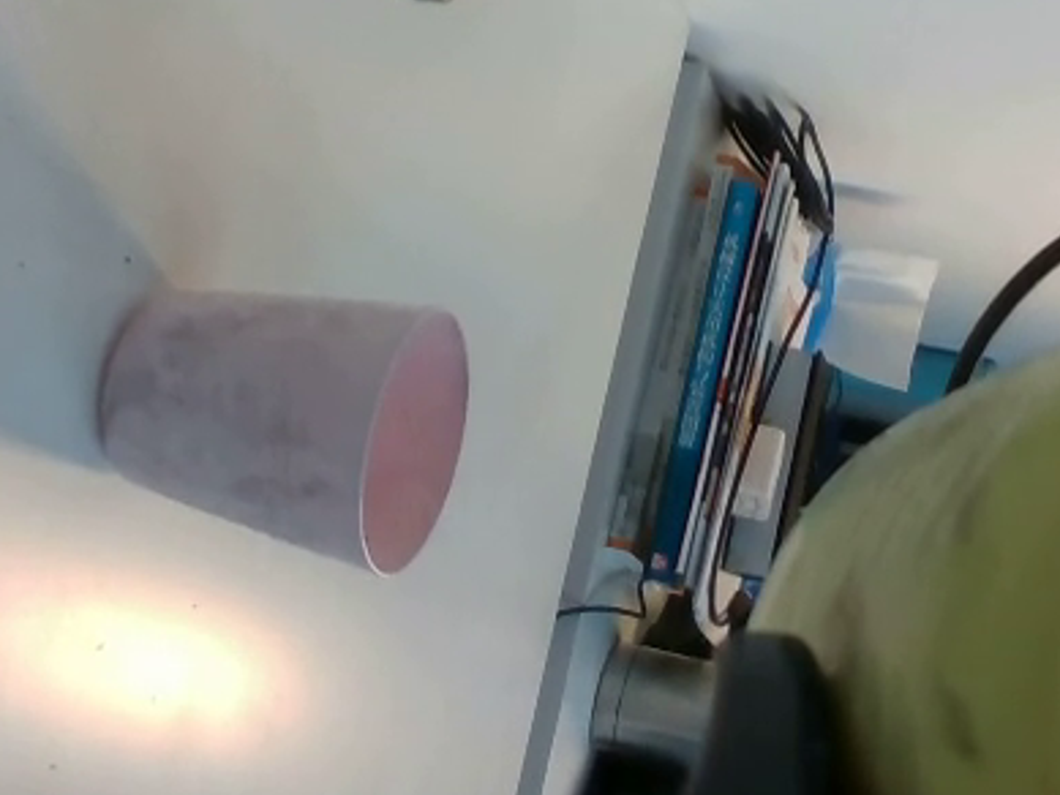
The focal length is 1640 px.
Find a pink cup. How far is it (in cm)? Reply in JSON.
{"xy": [295, 426], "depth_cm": 43.7}
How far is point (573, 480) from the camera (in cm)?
100.0
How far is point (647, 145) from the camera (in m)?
1.011
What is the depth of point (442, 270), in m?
0.715
